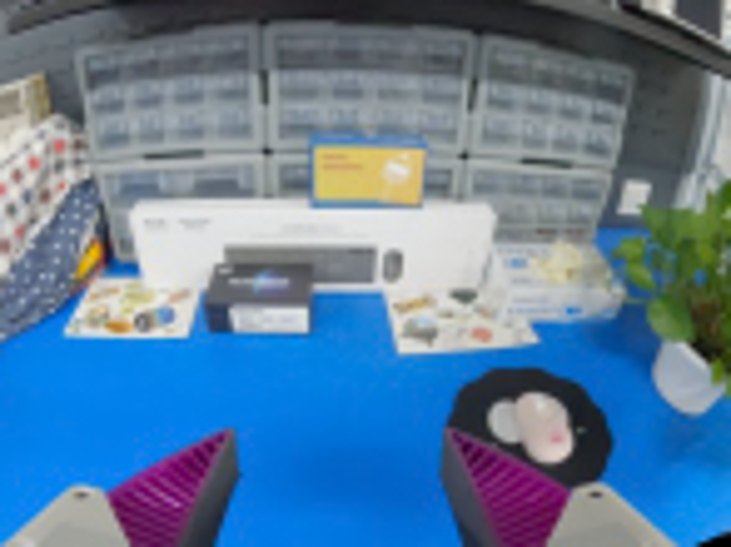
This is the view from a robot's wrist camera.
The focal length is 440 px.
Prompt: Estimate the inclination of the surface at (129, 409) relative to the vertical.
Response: Approximately 90°

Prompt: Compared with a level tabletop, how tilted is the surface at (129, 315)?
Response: Approximately 2°

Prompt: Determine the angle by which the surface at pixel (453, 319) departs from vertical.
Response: Approximately 89°

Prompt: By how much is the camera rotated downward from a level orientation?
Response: Approximately 34°

